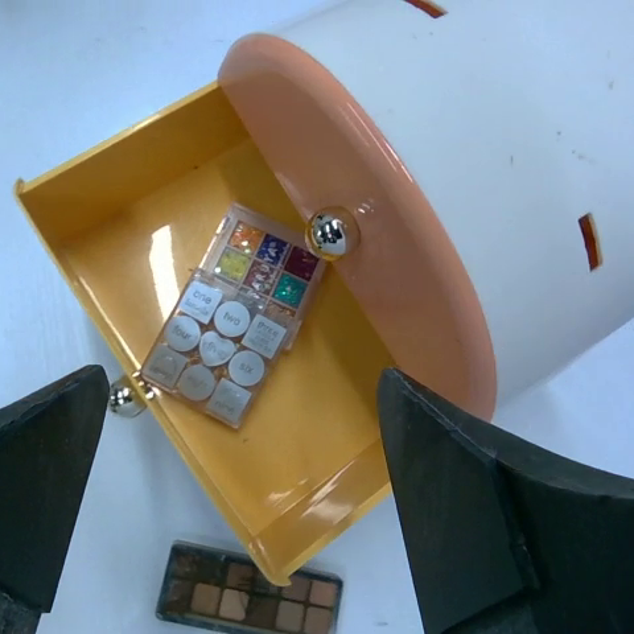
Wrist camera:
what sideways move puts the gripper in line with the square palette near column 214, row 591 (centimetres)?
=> left by 3 cm
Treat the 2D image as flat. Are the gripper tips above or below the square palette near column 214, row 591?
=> above
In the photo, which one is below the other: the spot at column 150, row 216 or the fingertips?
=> the fingertips
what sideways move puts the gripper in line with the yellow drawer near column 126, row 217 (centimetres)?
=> left by 8 cm
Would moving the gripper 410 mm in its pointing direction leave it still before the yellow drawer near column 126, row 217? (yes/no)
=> no
